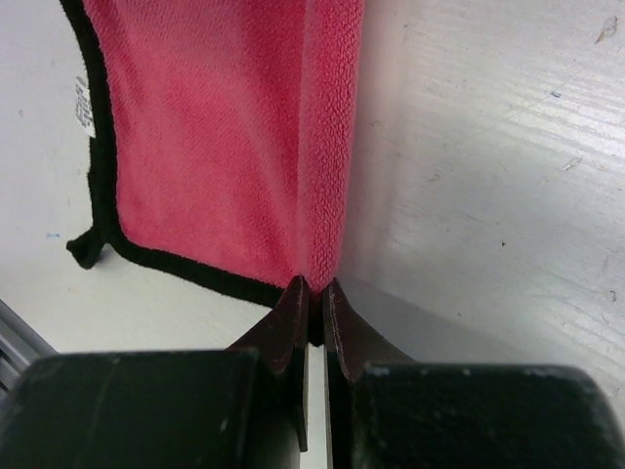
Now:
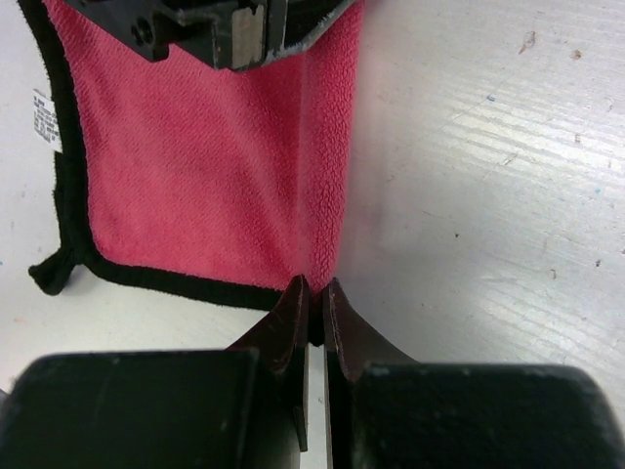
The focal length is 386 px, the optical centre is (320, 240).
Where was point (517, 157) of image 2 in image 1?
[581, 162]
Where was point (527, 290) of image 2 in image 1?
[580, 311]
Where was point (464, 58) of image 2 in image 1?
[528, 47]
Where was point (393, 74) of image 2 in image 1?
[445, 64]
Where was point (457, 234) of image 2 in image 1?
[504, 243]
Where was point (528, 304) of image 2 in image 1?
[579, 326]
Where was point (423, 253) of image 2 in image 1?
[464, 260]
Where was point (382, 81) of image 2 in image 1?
[433, 71]
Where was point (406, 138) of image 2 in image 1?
[455, 134]
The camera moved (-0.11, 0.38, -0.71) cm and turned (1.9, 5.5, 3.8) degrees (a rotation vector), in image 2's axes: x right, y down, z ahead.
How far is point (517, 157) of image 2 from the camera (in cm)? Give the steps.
Match in image 1: (581, 162)
Lens distortion: small
With the camera's turn undone = (581, 162) rotated by (-1.9, -5.5, -3.8) degrees = (524, 164)
Parallax in x = 524 - 517 = 7 px, too small to triangulate
Estimated depth: about 13.0 cm
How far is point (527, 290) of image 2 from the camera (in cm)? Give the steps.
Match in image 1: (580, 311)
Lens distortion: small
With the camera's turn undone = (580, 311) rotated by (-1.9, -5.5, -3.8) degrees = (535, 304)
Parallax in y = 304 - 290 = 14 px
Pixels from centre = 304 - 240 = 64 px
Depth = (focal length * move down - pixels from centre * move ahead) / parallax = (386 * 0.38 - 64 * (-0.71)) / 14 = (146.68 - (-45.44)) / 14 = 192.12 / 14 = 13.7 cm
